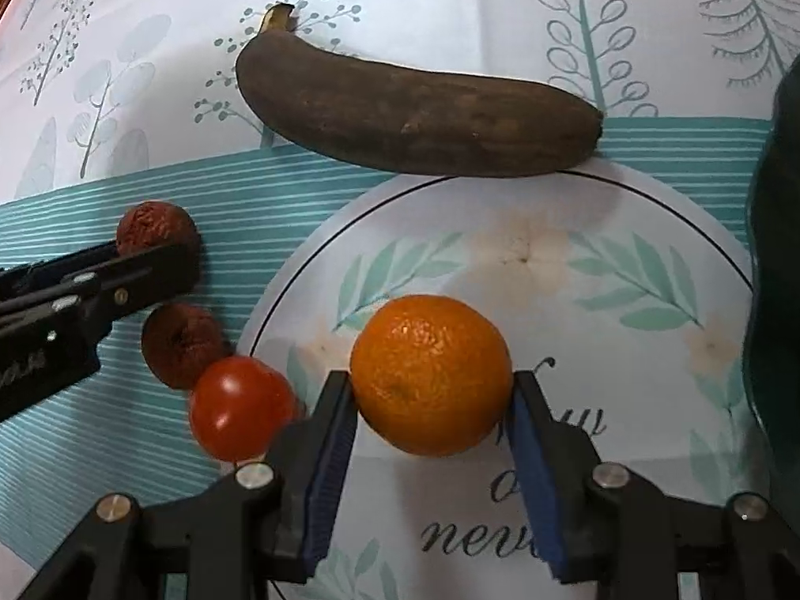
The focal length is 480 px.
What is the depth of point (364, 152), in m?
0.144
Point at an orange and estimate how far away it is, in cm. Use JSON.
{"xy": [431, 375], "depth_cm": 10.3}
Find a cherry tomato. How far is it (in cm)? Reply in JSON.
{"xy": [241, 408], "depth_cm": 13.3}
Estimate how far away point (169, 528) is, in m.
0.067
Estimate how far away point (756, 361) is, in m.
0.101
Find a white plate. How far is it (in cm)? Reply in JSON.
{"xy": [627, 220], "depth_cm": 14.2}
